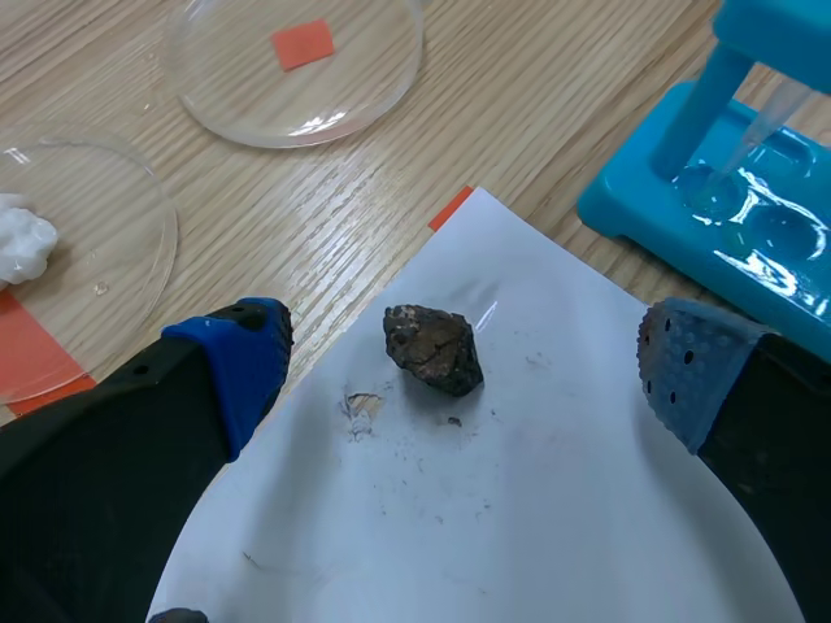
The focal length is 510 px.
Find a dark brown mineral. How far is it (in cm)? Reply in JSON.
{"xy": [433, 348], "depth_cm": 11.9}
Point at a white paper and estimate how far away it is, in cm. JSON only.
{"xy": [545, 531], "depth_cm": 12.2}
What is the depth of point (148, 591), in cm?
7.8
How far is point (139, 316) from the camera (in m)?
0.147
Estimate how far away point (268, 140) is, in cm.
16.9
